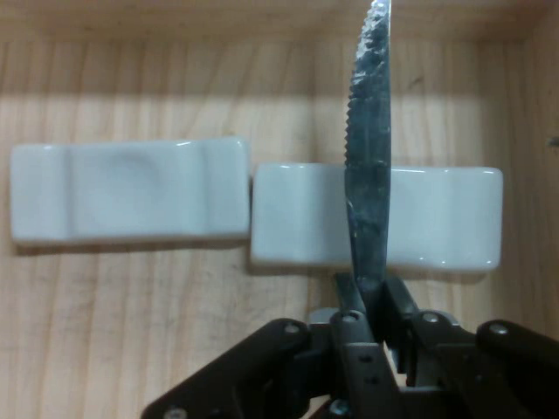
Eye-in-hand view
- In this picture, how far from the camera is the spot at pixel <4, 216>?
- 25.1 centimeters
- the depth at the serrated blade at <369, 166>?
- 17.4 centimeters
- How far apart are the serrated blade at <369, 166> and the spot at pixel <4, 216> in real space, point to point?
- 17.7 centimeters
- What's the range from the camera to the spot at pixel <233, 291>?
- 24.1 centimeters
